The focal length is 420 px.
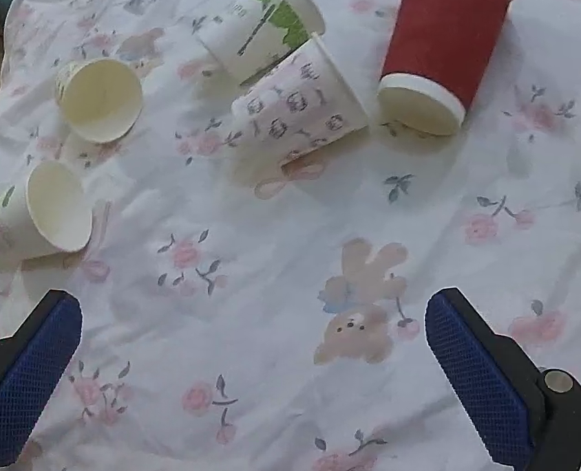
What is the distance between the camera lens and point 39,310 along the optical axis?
3.74 inches

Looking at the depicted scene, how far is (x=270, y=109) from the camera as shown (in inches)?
9.59

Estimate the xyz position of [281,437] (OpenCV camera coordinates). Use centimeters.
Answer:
(-0.3, 11.2, 21.6)

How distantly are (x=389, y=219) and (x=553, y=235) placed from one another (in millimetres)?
104

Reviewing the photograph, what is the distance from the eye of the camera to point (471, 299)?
0.731ft

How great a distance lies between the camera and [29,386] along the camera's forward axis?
79 mm

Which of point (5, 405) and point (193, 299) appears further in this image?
point (193, 299)

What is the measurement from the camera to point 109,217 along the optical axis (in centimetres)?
30.4

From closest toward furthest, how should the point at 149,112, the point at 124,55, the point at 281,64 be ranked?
the point at 281,64, the point at 149,112, the point at 124,55

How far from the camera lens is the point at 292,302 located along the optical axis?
252 mm

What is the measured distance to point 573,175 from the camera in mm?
225

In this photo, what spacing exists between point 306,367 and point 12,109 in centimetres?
36.4

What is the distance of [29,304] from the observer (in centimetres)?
28.6

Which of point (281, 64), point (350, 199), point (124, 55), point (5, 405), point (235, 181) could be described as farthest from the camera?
point (124, 55)

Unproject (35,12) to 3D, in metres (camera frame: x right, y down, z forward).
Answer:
(-0.345, -0.294, 0.439)

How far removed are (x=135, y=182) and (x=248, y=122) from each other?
114mm

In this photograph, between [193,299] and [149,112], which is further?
[149,112]

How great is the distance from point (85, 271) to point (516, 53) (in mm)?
360

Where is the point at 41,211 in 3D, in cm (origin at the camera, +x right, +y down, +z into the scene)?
(-17.3, -1.2, 26.0)

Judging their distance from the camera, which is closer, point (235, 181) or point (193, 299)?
point (193, 299)

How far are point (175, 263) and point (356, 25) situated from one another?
237 mm

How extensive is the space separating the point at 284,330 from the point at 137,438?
0.118m

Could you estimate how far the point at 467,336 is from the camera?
9.3cm
